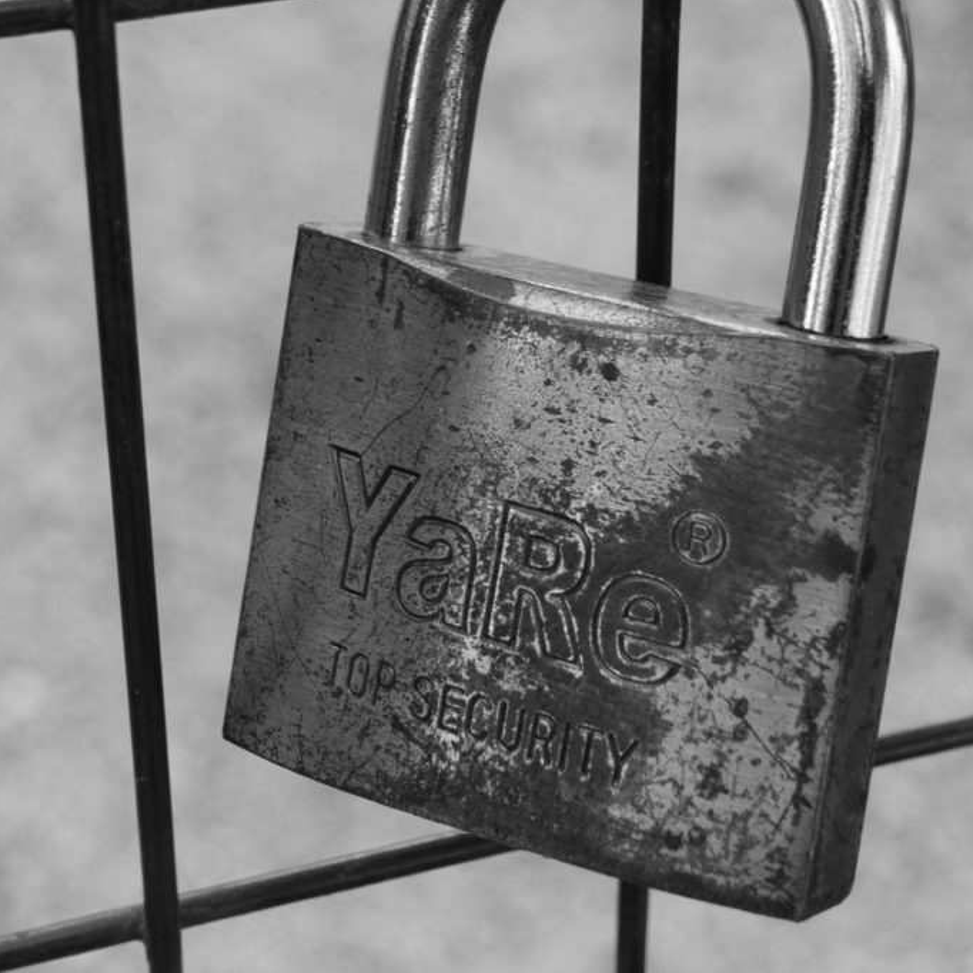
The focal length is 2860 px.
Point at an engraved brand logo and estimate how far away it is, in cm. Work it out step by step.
Pixel: (524, 578)
Edges: (345, 530), (688, 628)
Size in pixels = √((688 - 345)² + (628 - 530)²) = 357 px
Real size ≈ 2.7 cm
Distance = focal length · real size / size in pixels = 2860 · 2.7 / 357 = 21.6 cm
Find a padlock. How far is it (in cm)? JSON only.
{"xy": [601, 452], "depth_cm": 21.8}
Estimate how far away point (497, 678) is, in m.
0.222
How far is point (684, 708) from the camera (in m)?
0.217
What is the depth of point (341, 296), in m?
0.225
